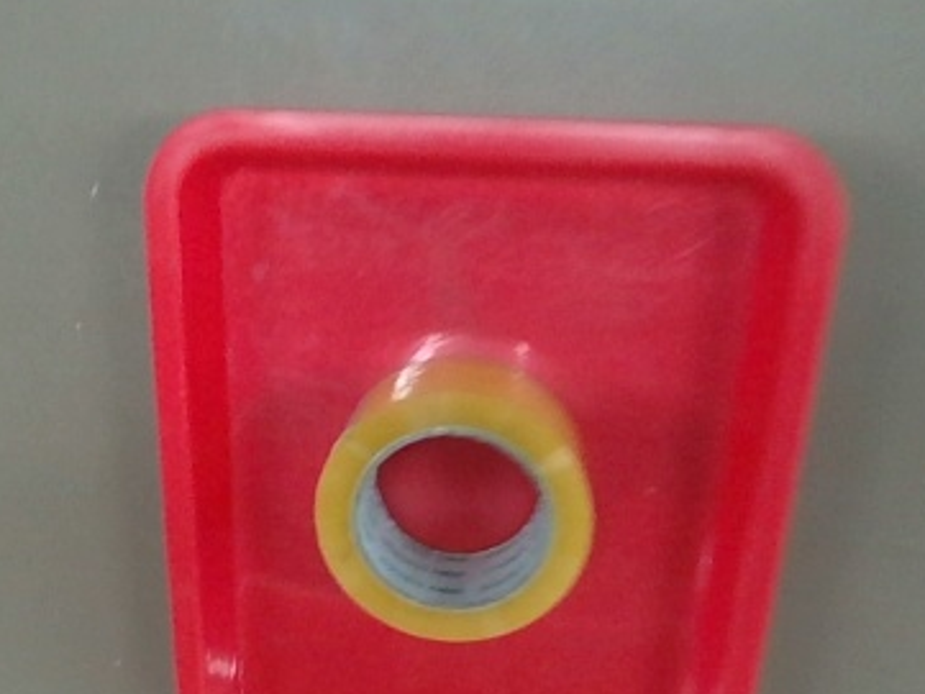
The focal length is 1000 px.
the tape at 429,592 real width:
0.110 m
